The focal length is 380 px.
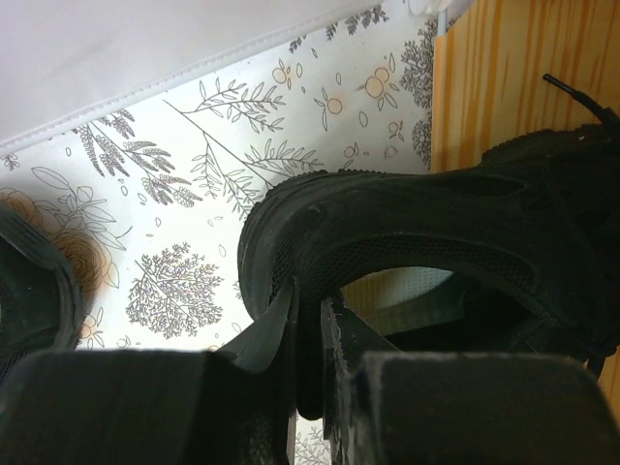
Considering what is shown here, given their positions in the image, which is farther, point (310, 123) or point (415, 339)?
point (310, 123)

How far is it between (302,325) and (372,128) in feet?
0.497

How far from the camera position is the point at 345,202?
0.147m

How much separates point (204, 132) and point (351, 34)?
94 mm

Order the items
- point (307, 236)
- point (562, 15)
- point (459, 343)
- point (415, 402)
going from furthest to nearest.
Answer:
point (562, 15)
point (459, 343)
point (307, 236)
point (415, 402)

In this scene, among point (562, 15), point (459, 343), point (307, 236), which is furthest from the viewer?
point (562, 15)

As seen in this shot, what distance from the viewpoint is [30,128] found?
0.653 feet

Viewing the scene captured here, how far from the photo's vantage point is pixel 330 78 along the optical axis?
0.674 feet

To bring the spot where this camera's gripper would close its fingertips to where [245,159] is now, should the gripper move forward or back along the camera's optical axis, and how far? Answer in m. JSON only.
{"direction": "forward", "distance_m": 0.064}

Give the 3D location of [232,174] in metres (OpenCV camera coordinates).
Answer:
(-0.046, -0.035, 0.215)

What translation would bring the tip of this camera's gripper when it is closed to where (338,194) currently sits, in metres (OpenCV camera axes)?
(0.011, -0.036, 0.006)

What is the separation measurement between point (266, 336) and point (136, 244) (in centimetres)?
16.6

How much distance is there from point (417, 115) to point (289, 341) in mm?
171

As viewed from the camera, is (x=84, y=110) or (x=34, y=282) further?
(x=84, y=110)

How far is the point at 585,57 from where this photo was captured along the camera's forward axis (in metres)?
0.197

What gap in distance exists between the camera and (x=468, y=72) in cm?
19.4

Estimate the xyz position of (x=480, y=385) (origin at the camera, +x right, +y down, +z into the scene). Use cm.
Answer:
(1.4, 1.2, 3.2)

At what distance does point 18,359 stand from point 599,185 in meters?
0.281

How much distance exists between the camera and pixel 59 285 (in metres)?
0.188

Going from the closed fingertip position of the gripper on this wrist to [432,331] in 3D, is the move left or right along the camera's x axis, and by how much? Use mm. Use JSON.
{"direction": "right", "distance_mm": 54}

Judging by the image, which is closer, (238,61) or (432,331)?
(432,331)

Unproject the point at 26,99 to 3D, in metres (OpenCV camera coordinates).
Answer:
(-0.149, -0.072, 0.195)

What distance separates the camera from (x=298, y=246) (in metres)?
0.144

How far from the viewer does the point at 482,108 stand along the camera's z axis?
7.88 inches

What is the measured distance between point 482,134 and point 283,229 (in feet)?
0.414

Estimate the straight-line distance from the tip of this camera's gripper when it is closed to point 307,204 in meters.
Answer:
0.033

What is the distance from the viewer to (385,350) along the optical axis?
7.9 cm
